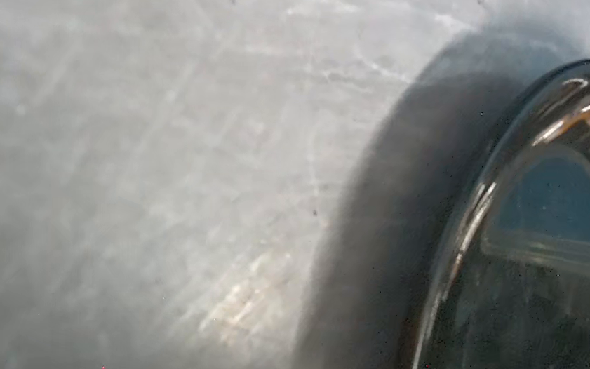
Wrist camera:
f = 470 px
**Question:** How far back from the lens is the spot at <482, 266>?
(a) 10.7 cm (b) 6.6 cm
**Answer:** (a) 10.7 cm

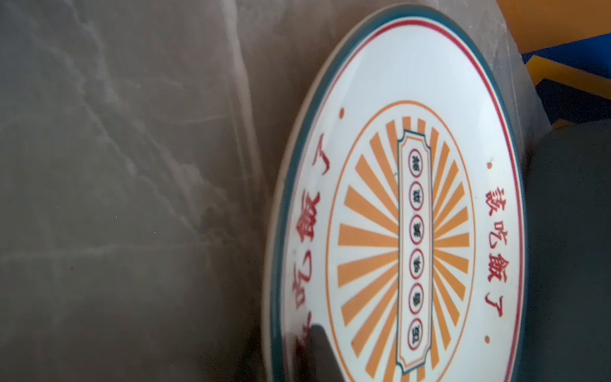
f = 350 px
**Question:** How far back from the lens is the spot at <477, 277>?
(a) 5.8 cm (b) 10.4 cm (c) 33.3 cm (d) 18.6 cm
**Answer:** (d) 18.6 cm

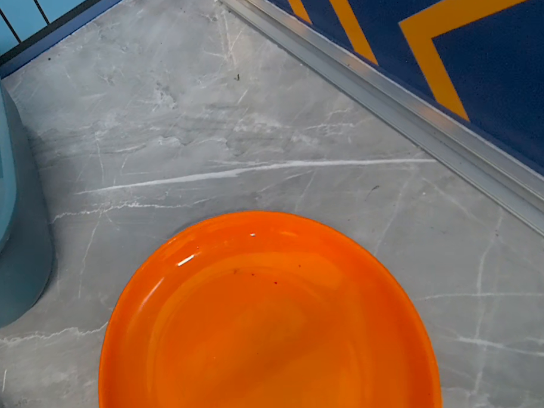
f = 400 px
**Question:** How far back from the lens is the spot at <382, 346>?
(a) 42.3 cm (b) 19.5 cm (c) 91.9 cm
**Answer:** (b) 19.5 cm

